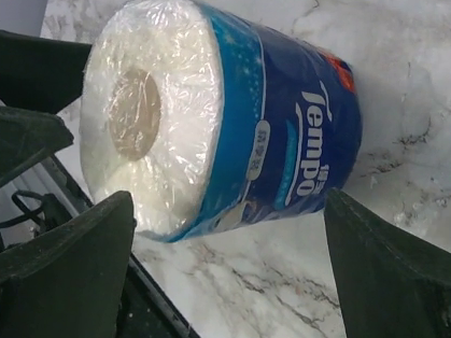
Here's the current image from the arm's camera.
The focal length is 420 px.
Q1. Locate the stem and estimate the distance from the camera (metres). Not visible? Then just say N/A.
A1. N/A

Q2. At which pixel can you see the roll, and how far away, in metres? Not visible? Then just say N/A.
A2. (221, 120), 0.149 m

